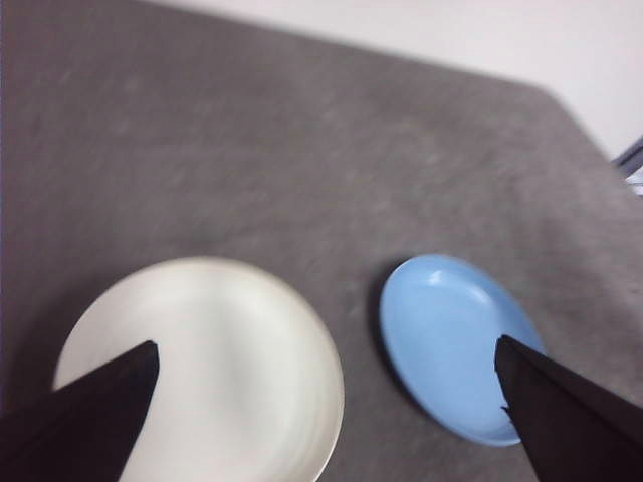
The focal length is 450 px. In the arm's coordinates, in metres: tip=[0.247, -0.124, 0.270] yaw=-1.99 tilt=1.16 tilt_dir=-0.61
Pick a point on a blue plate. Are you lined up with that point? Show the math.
Blue plate: at (445, 313)
Where the gripper would land if it went straight down: below the picture
Offset right in the picture ≈ 0.234 m
Offset up in the picture ≈ 0.221 m
Picture right, in the arm's axes = (cos(yaw), sin(yaw)) = (cos(-1.99), sin(-1.99)) = (-0.407, -0.913)
Picture up, in the arm's axes = (-sin(yaw), cos(yaw)) = (0.913, -0.407)
Move = offset right * picture right + offset up * picture up = 0.234 * (-0.407, -0.913) + 0.221 * (0.913, -0.407) = (0.107, -0.304) m
Target = tip + move = (0.247, -0.124) + (0.107, -0.304) = (0.354, -0.428) m
Distance to move = sqrt(0.107^2 + (-0.304)^2) = 0.322 m
Lined up (within 0.02 m)? 0.322 >= 0.02, so no
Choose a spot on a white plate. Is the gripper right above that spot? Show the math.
White plate: at (246, 407)
Where the gripper would land if it went straight down: below the picture
Offset right in the picture ≈ 0.032 m
Offset up in the picture ≈ 0.089 m
Picture right, in the arm's axes = (cos(yaw), sin(yaw)) = (cos(-1.99), sin(-1.99)) = (-0.407, -0.913)
Picture up, in the arm's axes = (-sin(yaw), cos(yaw)) = (0.913, -0.407)
Move = offset right * picture right + offset up * picture up = 0.032 * (-0.407, -0.913) + 0.089 * (0.913, -0.407) = (0.068, -0.065) m
Target = tip + move = (0.247, -0.124) + (0.068, -0.065) = (0.315, -0.189) m
Distance to move = sqrt(0.068^2 + (-0.065)^2) = 0.094 m
Lined up (within 0.02 m)? 0.094 >= 0.02, so no
